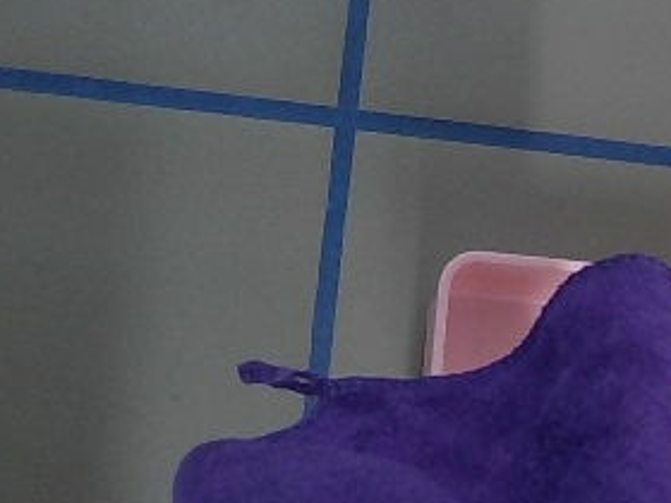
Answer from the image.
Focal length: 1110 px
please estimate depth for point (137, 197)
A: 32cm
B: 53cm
B
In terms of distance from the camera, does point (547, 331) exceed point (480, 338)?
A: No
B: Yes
A
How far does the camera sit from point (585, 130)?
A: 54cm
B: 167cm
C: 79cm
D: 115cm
A
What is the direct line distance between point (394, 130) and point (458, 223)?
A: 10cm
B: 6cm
B
